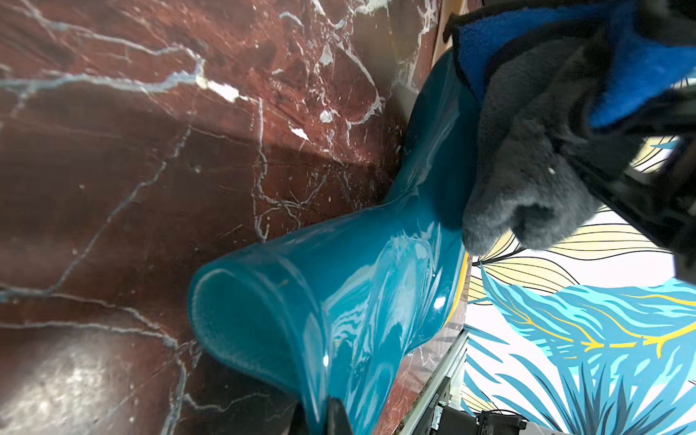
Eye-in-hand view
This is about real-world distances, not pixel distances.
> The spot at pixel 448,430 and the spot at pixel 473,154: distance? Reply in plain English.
Straight-line distance, the spot at pixel 448,430 to the spot at pixel 473,154: 457mm.
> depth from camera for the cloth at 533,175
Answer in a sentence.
In this image, the depth of the cloth at 533,175 is roughly 168mm.
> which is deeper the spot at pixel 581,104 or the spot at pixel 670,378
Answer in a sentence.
Of the spot at pixel 581,104 and the spot at pixel 670,378, the camera is farther from the spot at pixel 670,378.
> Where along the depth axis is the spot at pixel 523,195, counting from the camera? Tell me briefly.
The depth of the spot at pixel 523,195 is 171mm.
